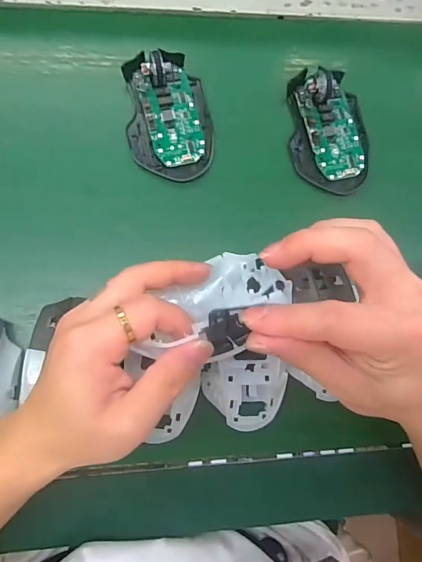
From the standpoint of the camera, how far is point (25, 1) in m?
0.373

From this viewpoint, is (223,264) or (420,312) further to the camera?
(223,264)

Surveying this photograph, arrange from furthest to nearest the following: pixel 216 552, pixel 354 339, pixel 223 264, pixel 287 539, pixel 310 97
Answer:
pixel 287 539 > pixel 310 97 > pixel 216 552 > pixel 223 264 > pixel 354 339

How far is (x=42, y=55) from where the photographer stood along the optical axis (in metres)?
0.370

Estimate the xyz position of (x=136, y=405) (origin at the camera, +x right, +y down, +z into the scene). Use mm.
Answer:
(-41, 69, 228)

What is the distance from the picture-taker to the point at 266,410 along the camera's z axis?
0.335m

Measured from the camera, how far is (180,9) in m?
0.390

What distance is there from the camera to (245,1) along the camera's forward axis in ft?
1.309

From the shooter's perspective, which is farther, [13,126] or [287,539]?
[287,539]

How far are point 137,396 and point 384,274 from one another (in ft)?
0.481

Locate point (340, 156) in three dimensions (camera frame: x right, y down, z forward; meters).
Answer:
(0.118, -0.113, 0.377)

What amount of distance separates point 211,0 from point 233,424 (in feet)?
1.272

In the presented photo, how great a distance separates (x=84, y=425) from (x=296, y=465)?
0.780 ft

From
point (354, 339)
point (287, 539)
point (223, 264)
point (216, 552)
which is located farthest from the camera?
point (287, 539)

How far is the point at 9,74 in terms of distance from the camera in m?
0.363

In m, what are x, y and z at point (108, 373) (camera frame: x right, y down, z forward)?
(-0.056, 0.050, 0.226)

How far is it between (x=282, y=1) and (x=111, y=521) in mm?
499

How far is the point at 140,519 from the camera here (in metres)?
0.354

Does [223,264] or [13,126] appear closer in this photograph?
[223,264]

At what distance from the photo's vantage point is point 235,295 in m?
0.297

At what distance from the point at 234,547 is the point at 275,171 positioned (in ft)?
1.073

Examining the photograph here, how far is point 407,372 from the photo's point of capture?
210 millimetres

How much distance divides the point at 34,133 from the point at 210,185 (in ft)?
0.520
